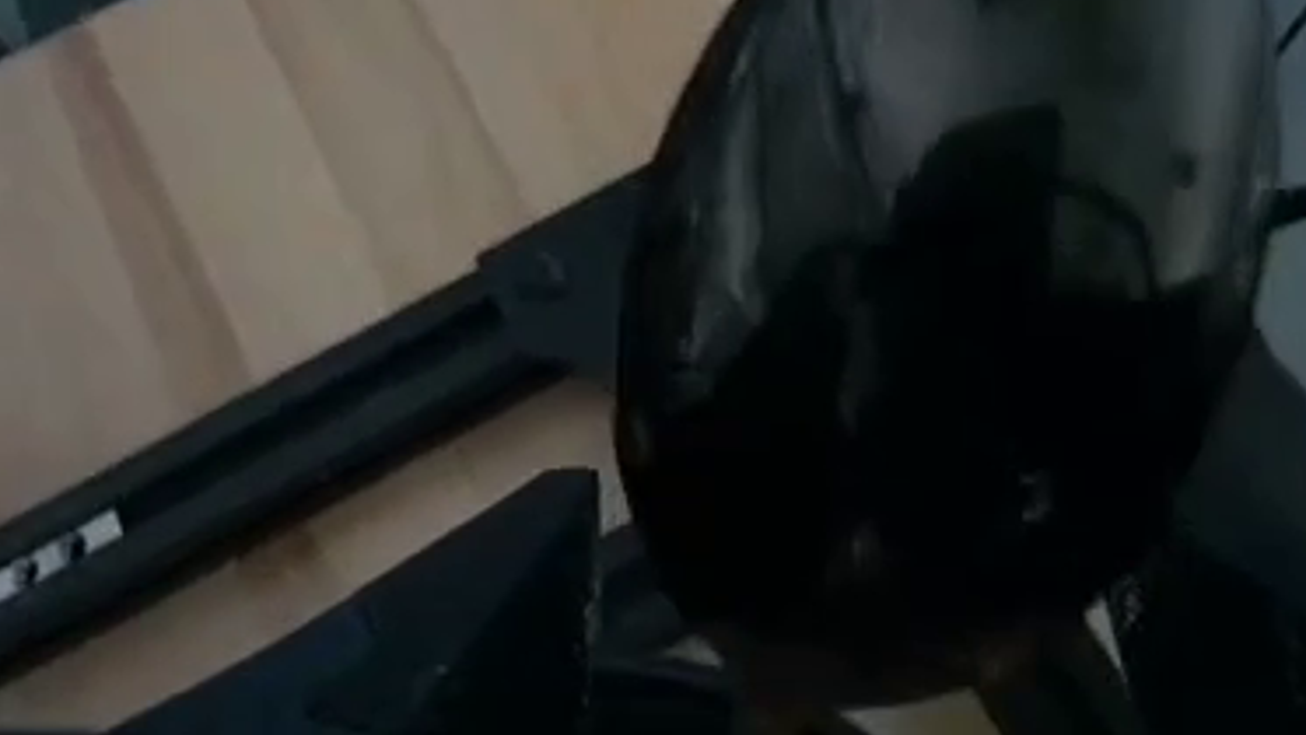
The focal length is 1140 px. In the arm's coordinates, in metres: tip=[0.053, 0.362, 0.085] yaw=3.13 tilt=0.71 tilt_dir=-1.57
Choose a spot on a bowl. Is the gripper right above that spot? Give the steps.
Bowl: at (968, 141)
Going straight down, the gripper lands at: (868, 522)
Error right in the image ~ 0.005 m
Error up in the image ~ 0.017 m
Image right, in the arm's axes = (cos(yaw), sin(yaw)) = (cos(3.13), sin(3.13)) = (-1.000, 0.012)
Image up, in the arm's axes = (-sin(yaw), cos(yaw)) = (-0.012, -1.000)
Move = error right * image right + error up * image up = 0.005 * (-1.000, 0.012) + 0.017 * (-0.012, -1.000) = (-0.005, -0.017) m
New position = tip + move = (0.053, 0.362) + (-0.005, -0.017) = (0.048, 0.345) m
Distance to move = sqrt((-0.005)**2 + (-0.017)**2) = 0.018 m
Lined up (within 0.02 m)? 0.018 < 0.02, so yes
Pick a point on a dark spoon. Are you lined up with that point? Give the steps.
Dark spoon: at (950, 211)
Going straight down, the gripper lands at: (868, 522)
Error right in the image ~ 0.003 m
Error up in the image ~ 0.013 m
Image right, in the arm's axes = (cos(yaw), sin(yaw)) = (cos(3.13), sin(3.13)) = (-1.000, 0.012)
Image up, in the arm's axes = (-sin(yaw), cos(yaw)) = (-0.012, -1.000)
Move = error right * image right + error up * image up = 0.003 * (-1.000, 0.012) + 0.013 * (-0.012, -1.000) = (-0.003, -0.013) m
New position = tip + move = (0.053, 0.362) + (-0.003, -0.013) = (0.050, 0.349) m
Distance to move = sqrt((-0.003)**2 + (-0.013)**2) = 0.013 m
Lined up (within 0.02 m)? 0.013 < 0.02, so yes
